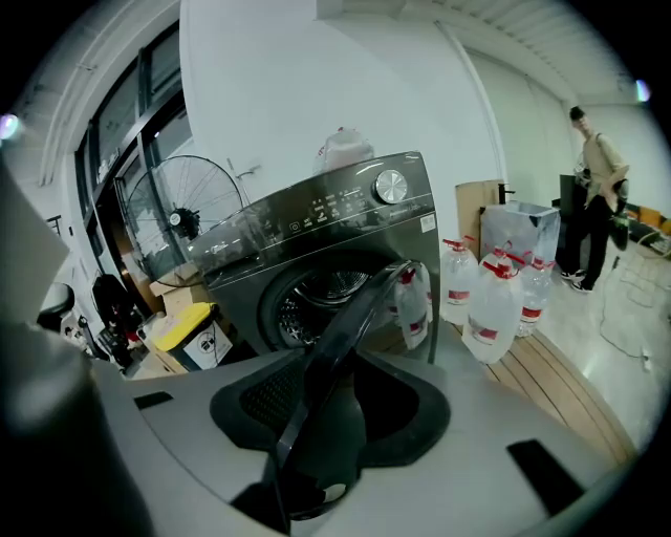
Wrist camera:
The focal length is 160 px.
| the point at (x=189, y=301) camera distance | 101.6cm |
| the point at (x=473, y=263) camera distance | 67.3cm |
| the point at (x=330, y=203) camera distance | 28.6cm |
| the point at (x=194, y=276) camera distance | 107.6cm |
| the point at (x=469, y=275) camera distance | 67.4cm |
| the point at (x=474, y=304) camera distance | 58.4cm |
| the point at (x=193, y=220) camera depth | 77.8cm |
